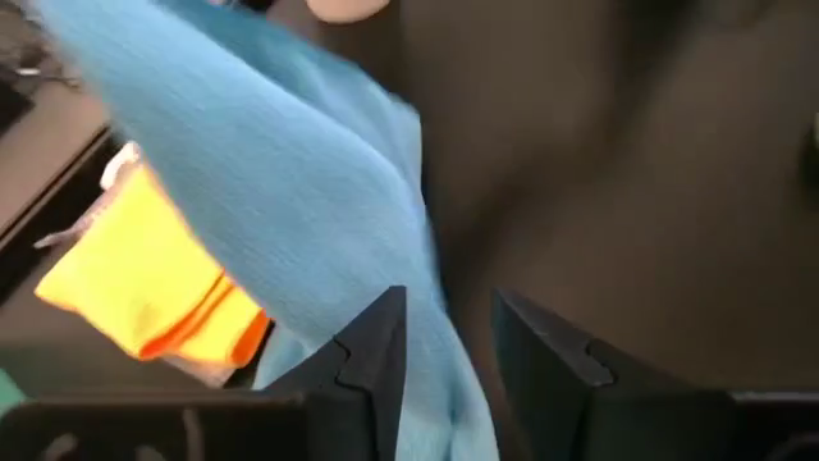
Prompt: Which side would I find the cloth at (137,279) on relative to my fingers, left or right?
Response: Left.

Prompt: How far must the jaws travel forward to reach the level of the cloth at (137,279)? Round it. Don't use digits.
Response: Fifteen centimetres.

